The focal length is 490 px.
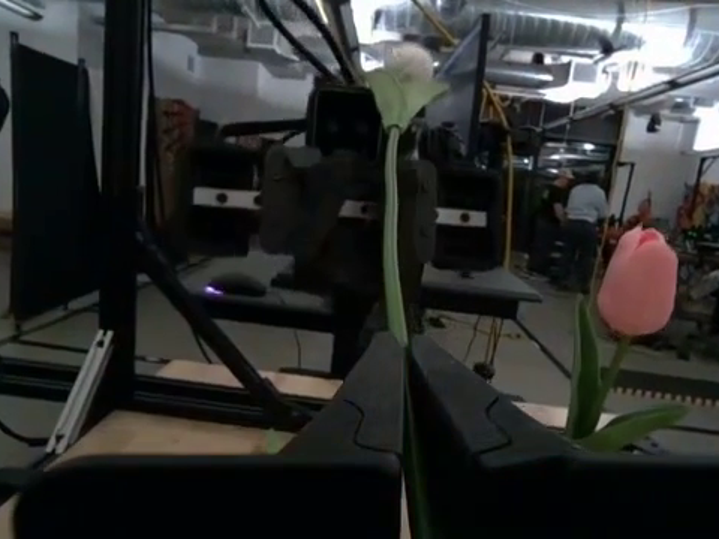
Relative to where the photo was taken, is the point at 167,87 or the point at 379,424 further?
the point at 167,87

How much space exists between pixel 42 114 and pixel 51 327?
1.36 m

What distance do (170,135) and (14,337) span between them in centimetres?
222.1

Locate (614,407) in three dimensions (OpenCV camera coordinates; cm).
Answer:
(149.3, 81.0, 281.5)

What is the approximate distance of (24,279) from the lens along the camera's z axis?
3.04 meters

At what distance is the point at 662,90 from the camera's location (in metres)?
4.42

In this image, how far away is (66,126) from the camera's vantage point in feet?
10.61

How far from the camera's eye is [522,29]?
4.30 meters

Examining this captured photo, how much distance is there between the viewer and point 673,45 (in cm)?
401.0

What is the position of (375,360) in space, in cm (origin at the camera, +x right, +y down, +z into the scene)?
(0.3, 1.7, 8.9)

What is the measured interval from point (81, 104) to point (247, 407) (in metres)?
3.51

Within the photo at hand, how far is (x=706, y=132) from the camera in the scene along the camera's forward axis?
475.7cm

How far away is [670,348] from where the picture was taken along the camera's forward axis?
4.06m

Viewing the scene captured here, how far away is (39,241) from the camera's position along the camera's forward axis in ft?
10.27

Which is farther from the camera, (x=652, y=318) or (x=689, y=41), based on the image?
(x=689, y=41)

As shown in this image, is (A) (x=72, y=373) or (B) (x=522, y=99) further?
(B) (x=522, y=99)

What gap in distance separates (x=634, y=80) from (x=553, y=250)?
5.981 ft

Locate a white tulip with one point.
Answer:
(403, 69)
